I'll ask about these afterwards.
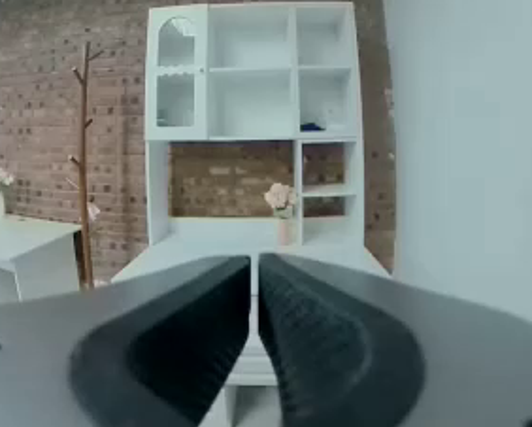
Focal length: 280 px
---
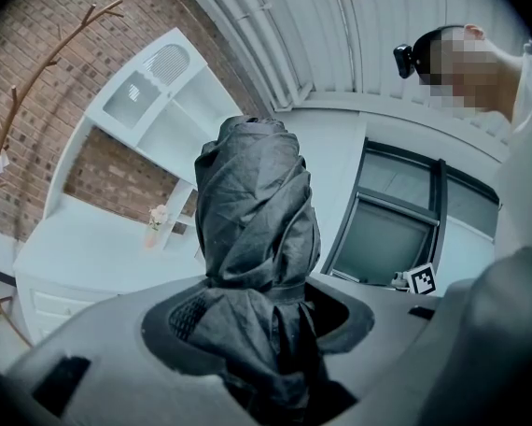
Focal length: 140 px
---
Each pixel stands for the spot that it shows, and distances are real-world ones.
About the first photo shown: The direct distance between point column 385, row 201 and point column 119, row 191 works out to 1.56 m.
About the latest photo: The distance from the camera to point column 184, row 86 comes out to 0.68 m.
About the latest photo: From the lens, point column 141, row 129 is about 0.46 m away.
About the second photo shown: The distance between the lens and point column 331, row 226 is 0.98 m.
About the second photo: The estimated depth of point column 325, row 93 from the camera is 1.26 m.
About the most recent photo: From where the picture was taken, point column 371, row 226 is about 1.21 m away.
